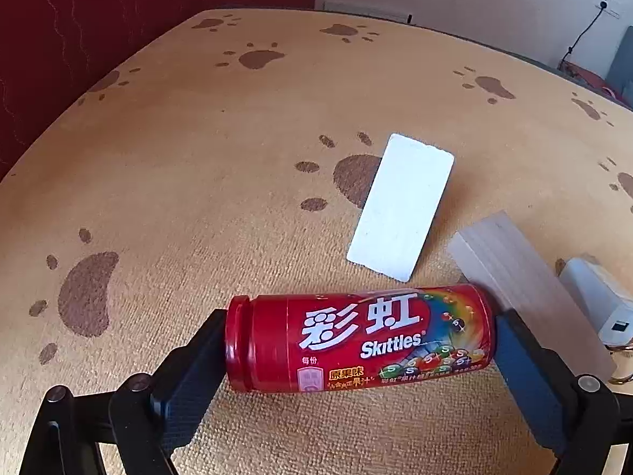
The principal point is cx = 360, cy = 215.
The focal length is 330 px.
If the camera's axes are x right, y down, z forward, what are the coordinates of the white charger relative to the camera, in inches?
(4.0, 1.5, 4.3)
